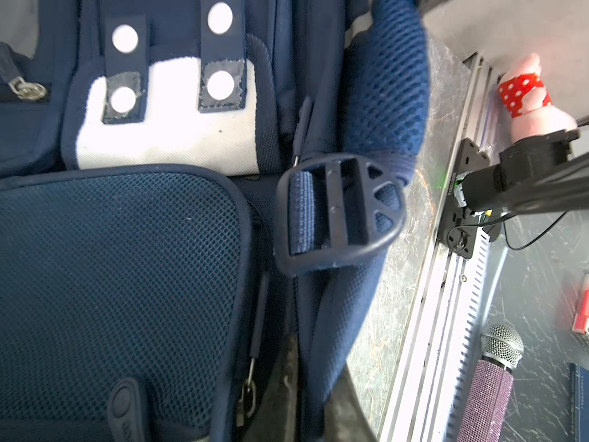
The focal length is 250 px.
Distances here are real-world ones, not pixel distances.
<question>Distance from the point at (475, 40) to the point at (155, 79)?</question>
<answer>~62.2 cm.</answer>
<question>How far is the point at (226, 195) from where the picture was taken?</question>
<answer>~10.4 cm.</answer>
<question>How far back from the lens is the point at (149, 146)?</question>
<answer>~12.6 cm.</answer>
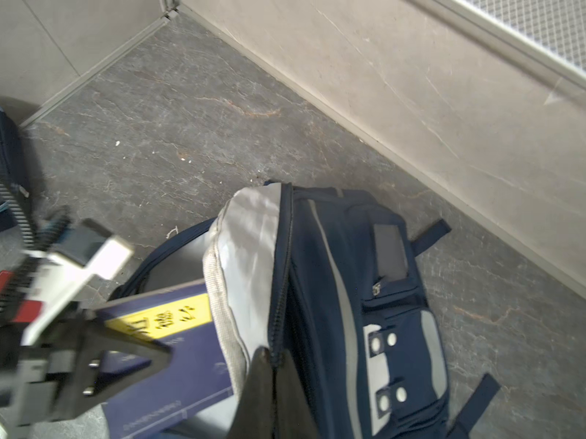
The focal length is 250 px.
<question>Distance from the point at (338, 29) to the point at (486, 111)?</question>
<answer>~26.6 cm.</answer>
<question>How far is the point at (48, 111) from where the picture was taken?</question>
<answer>~44.9 cm.</answer>
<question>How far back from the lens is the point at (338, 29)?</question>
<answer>~43.3 cm.</answer>
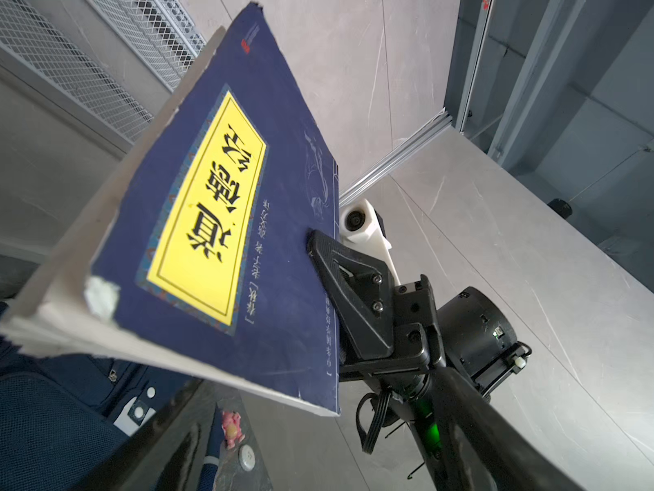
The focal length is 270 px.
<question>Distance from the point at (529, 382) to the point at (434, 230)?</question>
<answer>~39.6 cm.</answer>
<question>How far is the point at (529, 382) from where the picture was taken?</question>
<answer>~63.7 cm.</answer>
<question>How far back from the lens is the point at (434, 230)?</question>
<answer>~80.3 cm.</answer>
